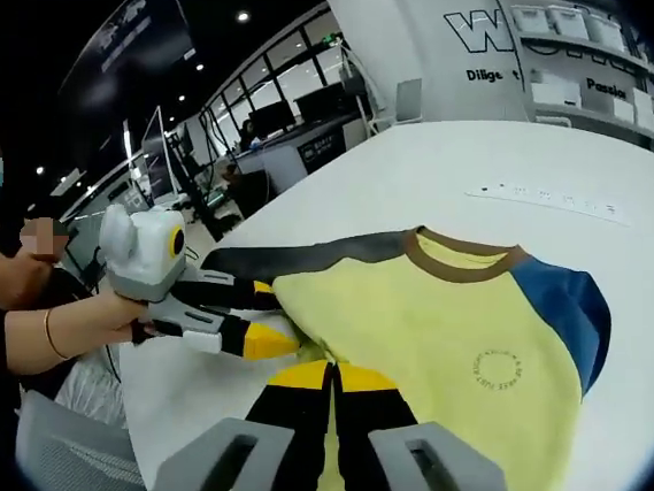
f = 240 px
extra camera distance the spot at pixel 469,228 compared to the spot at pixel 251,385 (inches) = 3
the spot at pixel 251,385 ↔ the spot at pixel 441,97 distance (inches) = 104
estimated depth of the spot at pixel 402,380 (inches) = 6
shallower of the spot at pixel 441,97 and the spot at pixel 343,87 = spot at pixel 441,97
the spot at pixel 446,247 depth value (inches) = 10
